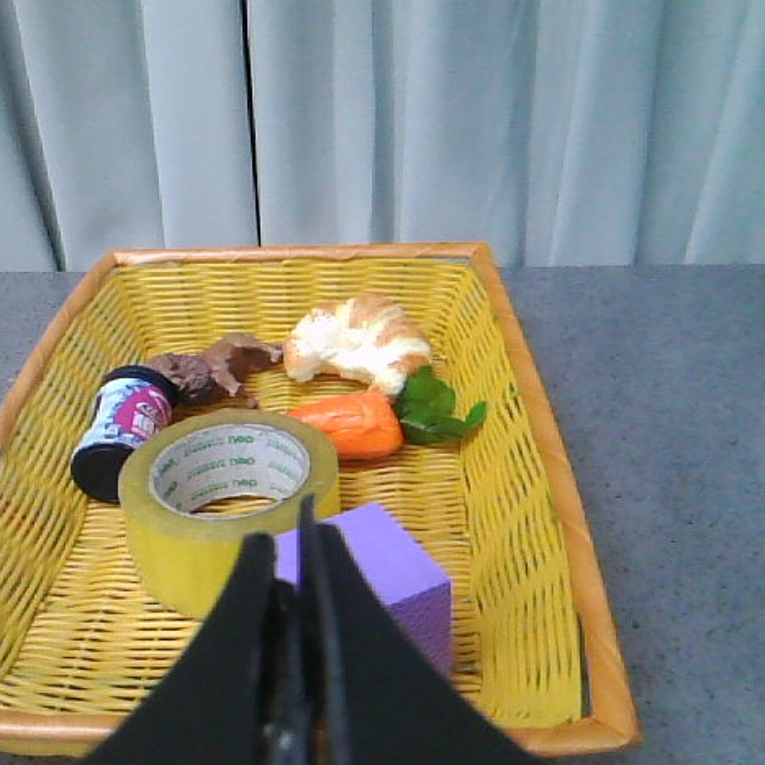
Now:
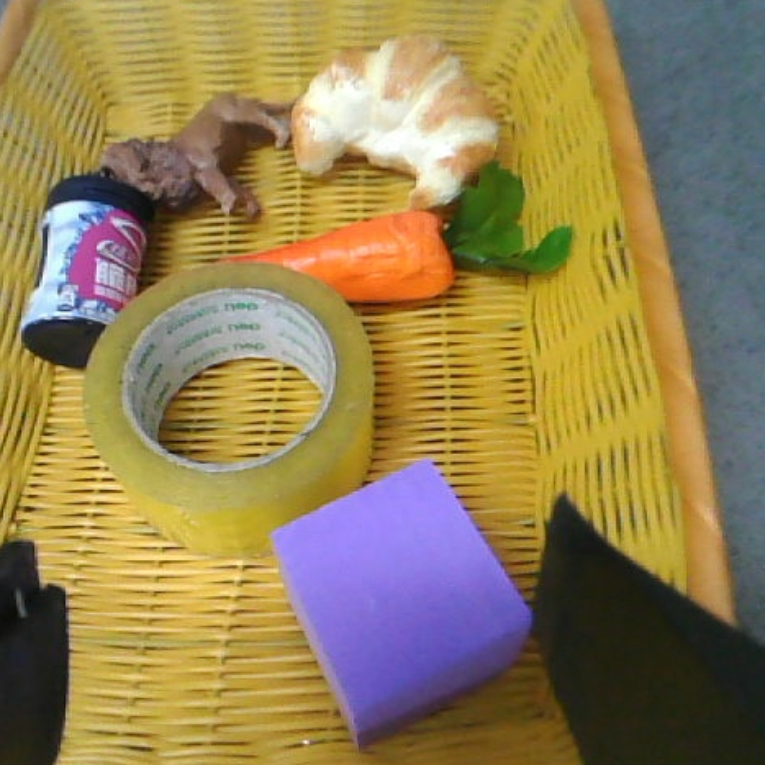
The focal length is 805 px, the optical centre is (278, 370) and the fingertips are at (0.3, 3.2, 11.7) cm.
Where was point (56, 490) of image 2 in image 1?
[81, 583]
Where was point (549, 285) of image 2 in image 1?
[473, 444]
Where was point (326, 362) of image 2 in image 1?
[303, 469]
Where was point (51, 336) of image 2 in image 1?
[96, 458]
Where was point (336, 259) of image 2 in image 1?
[313, 420]
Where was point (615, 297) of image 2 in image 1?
[513, 427]
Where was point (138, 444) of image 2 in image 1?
[159, 507]
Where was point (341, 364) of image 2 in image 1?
[314, 461]
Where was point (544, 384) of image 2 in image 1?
[474, 509]
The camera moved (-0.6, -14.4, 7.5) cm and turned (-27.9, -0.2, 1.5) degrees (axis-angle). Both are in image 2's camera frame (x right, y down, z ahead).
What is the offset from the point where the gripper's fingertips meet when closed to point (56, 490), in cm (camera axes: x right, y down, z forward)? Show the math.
Match in image 1: (81, 583)
Lens distortion: small
Corrected for the turn = (81, 583) rotated by (27.9, 0.2, -1.5) degrees = (86, 188)
Disparity in y = 188 - 490 = -302 px
Pixels from centre = 188 - 370 = -182 px
Depth = (focal length * move down - pixels from centre * move ahead) / disparity = (805 * (-14.4) - (-182) * 7.5) / (-302) = (-11592 - (-1365)) / (-302) = -10227 / (-302) = 33.9 cm
Right of the camera = (x - centre x) * depth / focal length = (56 - 278) * 33.9 / 805 = -9.3 cm
Down from the camera = (y - centre y) * depth / focal length = (490 - 370) * 33.9 / 805 = 5.1 cm
From the fingertips = (right, down, depth) - fingertips = (-9.3, 5.1, 33.9) - (0.3, 3.2, 11.7) = (-9.6, 1.9, 22.2) cm
Between the fingers? no
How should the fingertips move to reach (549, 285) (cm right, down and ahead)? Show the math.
Match in image 1: (473, 444)
Lens distortion: small
Corrected for the turn = (473, 444) rotated by (27.9, 0.2, -1.5) degrees = (488, 28)
Disparity in y = 28 - 285 = -257 px
Pixels from centre = 28 - 370 = -342 px
Depth = (focal length * move down - pixels from centre * move ahead) / disparity = (805 * (-14.4) - (-342) * 7.5) / (-257) = (-11592 - (-2565)) / (-257) = -9027 / (-257) = 35.1 cm
Right of the camera = (x - centre x) * depth / focal length = (549 - 278) * 35.1 / 805 = 11.8 cm
Down from the camera = (y - centre y) * depth / focal length = (285 - 370) * 35.1 / 805 = -3.7 cm
From the fingertips = (right, down, depth) - fingertips = (11.8, -3.7, 35.1) - (0.3, 3.2, 11.7) = (11.5, -6.9, 23.4) cm
Between the fingers? no
